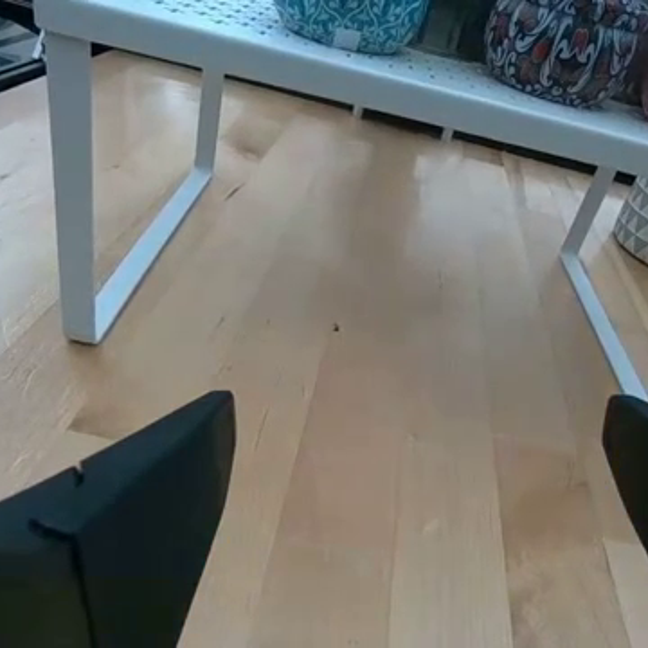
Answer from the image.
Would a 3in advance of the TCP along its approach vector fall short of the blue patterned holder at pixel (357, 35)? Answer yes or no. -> yes
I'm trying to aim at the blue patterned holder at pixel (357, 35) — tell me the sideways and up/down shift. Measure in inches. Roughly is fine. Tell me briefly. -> Translate 1in left and 3in up.
